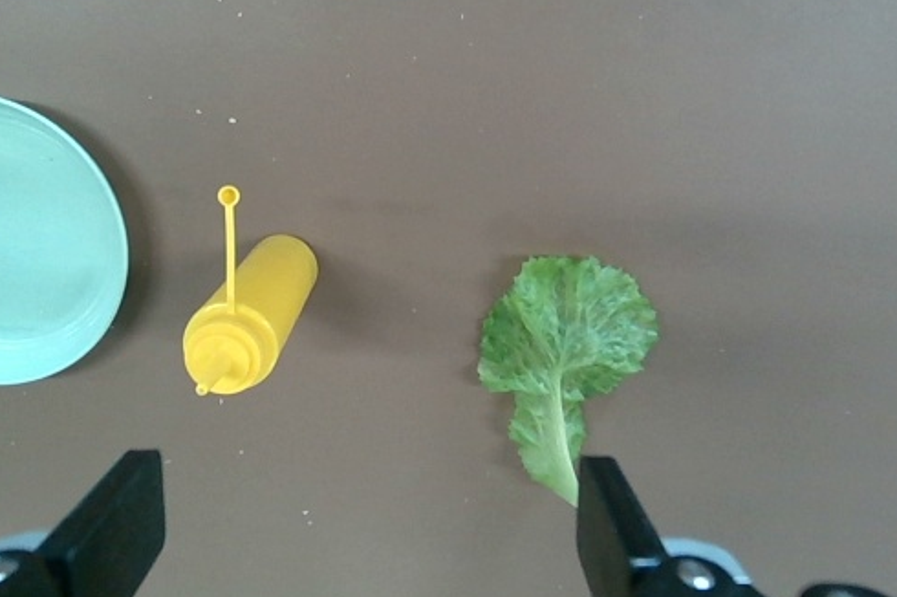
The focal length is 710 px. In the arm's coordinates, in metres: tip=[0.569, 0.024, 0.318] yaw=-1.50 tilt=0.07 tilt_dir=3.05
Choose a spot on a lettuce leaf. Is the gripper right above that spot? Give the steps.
Lettuce leaf: pixel (566, 341)
Where the gripper would land: (409, 212)
Gap right in the image ≈ 0.105 m
Gap up in the image ≈ -0.086 m
Image right, in the arm's axes = (cos(yaw), sin(yaw)) = (cos(-1.50), sin(-1.50)) = (0.071, -0.997)
Image up, in the arm's axes = (-sin(yaw), cos(yaw)) = (0.997, 0.071)
Move = gap right · image right + gap up · image up = 0.105 · (0.071, -0.997) + (-0.086) · (0.997, 0.071) = (-0.078, -0.111) m
Goal = tip + move = (0.569, 0.024) + (-0.078, -0.111) = (0.491, -0.087) m
Length of the move = √((-0.078)² + (-0.111)²) = 0.136 m
Lined up (within 0.02 m)? 0.136 ≥ 0.02, so no
